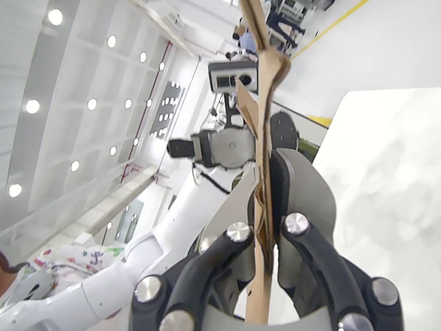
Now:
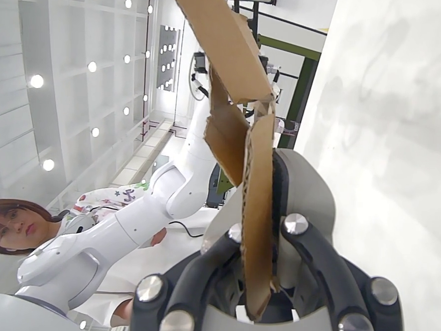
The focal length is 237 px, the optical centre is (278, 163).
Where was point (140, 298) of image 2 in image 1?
on the gripper
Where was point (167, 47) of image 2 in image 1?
[169, 100]
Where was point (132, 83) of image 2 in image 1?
[127, 126]
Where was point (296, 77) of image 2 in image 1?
hidden
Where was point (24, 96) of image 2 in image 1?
[14, 118]
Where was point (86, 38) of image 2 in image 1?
[94, 78]
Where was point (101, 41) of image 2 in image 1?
[108, 83]
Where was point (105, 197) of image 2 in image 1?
[71, 256]
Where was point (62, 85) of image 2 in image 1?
[56, 115]
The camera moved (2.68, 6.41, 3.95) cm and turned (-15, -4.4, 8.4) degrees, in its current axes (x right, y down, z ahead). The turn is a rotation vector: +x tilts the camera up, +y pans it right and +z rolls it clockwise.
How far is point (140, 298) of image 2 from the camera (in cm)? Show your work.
Same point in image 1: it moves with the camera, so can't triangulate
Depth by eye: about 6.5 cm
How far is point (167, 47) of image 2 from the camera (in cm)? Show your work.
Same point in image 1: (169, 100)
Lens distortion: small
With the camera's turn undone = (169, 100) rotated by (15, 4.4, -8.4) degrees = (167, 48)
Shift in y = 48 - 47 = 1 px, too small to triangulate
Depth by eye: about 629.5 cm
